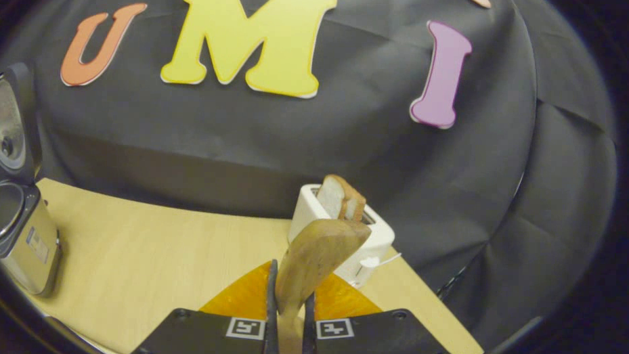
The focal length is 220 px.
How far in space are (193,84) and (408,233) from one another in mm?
754

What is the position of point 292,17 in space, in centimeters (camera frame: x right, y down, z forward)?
(-3.4, -38.9, 36.6)

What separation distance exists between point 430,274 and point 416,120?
0.64 meters

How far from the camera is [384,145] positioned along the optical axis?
528 mm

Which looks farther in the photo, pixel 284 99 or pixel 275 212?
pixel 275 212

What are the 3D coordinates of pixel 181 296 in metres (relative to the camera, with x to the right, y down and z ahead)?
(-0.202, 0.214, 0.256)

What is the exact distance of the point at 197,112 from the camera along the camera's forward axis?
41.0 centimetres

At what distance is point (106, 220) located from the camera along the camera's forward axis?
0.33 m

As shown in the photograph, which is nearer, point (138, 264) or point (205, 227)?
point (138, 264)

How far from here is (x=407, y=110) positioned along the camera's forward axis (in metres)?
0.49

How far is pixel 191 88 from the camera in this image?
1.272 feet

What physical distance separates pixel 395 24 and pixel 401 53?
3.68 inches

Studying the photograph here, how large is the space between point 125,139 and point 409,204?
2.601 ft

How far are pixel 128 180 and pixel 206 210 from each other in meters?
0.24

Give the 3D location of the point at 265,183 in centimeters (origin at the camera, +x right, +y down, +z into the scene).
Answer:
(-11.1, 1.5, 50.5)

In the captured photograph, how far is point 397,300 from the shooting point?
14.70 inches

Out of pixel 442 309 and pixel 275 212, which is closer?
pixel 442 309

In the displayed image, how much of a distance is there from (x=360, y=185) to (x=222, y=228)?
358 mm

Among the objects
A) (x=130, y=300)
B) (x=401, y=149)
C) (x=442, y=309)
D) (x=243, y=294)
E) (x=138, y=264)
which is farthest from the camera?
(x=401, y=149)

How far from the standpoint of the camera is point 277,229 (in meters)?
0.52

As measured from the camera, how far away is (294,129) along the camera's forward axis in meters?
0.47

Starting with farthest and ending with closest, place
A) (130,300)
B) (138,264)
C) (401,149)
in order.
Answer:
1. (401,149)
2. (138,264)
3. (130,300)

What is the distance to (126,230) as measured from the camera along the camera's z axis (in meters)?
0.34
